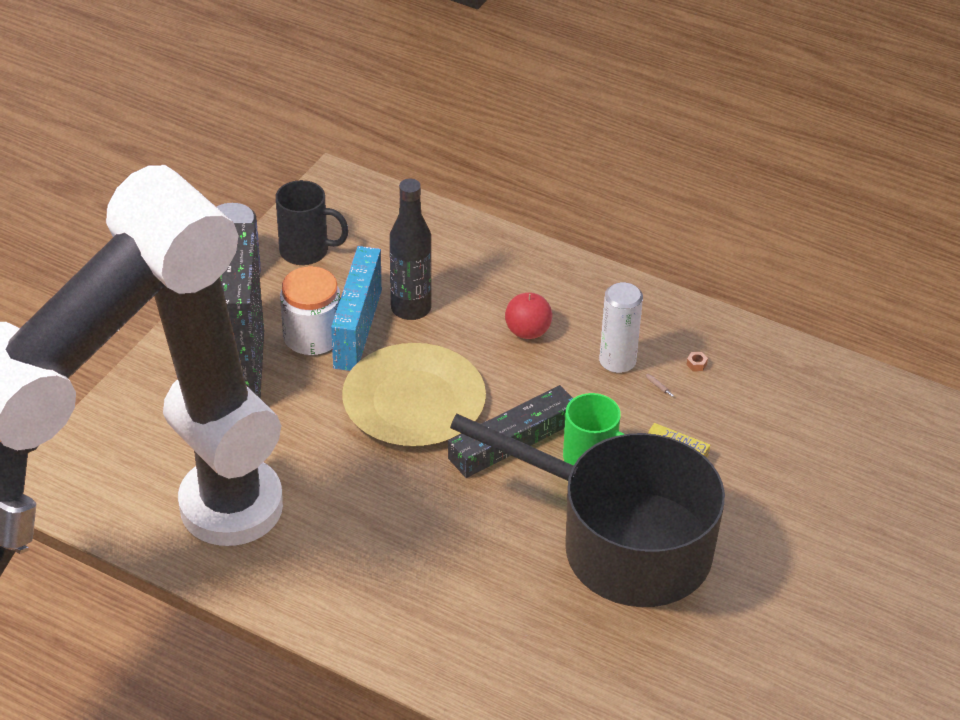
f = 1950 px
At what distance from the camera does the pot at (x=631, y=511) appear?
It's 260 cm away.
Tell me how far into the scene the spot at pixel (x=417, y=469) sits, measured from the camera.
About 265 cm from the camera.
How long would a straight line from the mug at (x=305, y=223) to the box at (x=356, y=308) be?
~20 cm
From where the camera stands, is the plate at (x=412, y=393) or the spot at pixel (x=375, y=166) closer?
The plate at (x=412, y=393) is nearer.
Quick one: depth of the spot at pixel (x=755, y=161)?
About 412 cm.
What's the 3D distance the plate at (x=412, y=393) to the pot at (x=631, y=511)?
I get 37 cm.
Tell me how far into the scene the mug at (x=305, y=223) sits, measured from the camera.
That's 288 cm.
Compute the depth difference, the spot at pixel (x=741, y=175) minus the box at (x=356, y=308).
Around 134 cm, I think.
